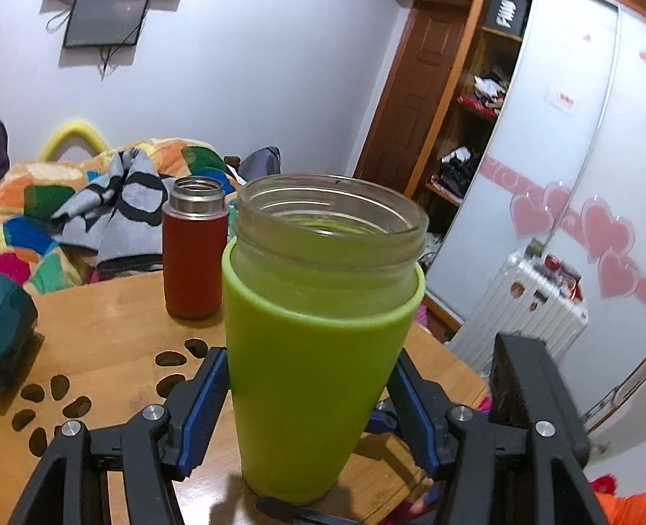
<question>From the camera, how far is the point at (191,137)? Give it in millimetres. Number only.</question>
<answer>1579</answer>
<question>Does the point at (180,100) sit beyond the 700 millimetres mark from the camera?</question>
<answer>yes</answer>
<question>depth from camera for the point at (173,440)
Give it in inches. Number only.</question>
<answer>2.4</answer>
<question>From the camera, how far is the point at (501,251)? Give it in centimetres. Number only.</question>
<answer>125.8</answer>
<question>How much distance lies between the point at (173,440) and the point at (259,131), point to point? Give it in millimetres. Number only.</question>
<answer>2065</answer>
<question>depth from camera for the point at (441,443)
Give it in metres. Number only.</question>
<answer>0.064</answer>
